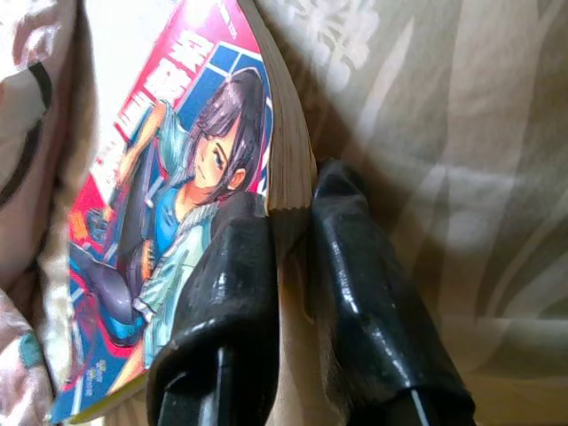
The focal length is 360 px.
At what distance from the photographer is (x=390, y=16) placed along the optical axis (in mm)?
92

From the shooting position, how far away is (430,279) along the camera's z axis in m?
0.088

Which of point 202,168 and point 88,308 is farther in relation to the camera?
point 88,308

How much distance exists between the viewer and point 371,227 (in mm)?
74

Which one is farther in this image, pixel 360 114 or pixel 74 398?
pixel 74 398

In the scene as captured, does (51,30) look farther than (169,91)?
Yes

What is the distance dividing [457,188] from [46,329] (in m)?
0.263

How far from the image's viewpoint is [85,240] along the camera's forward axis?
231mm

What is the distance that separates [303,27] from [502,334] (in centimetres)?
10.5

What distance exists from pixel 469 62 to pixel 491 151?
0.068ft

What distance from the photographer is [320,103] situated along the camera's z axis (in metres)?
0.109

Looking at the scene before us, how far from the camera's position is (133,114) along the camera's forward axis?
21.2 cm

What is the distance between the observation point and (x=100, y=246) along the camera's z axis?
20.8 centimetres

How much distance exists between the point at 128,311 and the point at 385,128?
0.140m

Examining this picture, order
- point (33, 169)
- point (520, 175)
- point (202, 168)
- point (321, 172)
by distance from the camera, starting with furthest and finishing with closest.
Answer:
point (33, 169) > point (202, 168) > point (321, 172) > point (520, 175)

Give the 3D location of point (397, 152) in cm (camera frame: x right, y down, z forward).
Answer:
(3.1, -1.6, 9.2)

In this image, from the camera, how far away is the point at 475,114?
3.12 inches

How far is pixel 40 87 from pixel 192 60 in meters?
0.202

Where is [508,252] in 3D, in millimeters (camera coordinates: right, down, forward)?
(52, 9, 79)

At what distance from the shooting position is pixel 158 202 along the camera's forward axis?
0.168 m

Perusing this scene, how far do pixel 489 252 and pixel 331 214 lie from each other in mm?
38

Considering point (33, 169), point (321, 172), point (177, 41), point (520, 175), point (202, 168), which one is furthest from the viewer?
point (33, 169)

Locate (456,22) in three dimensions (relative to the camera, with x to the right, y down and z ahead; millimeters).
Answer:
(41, -43, 80)
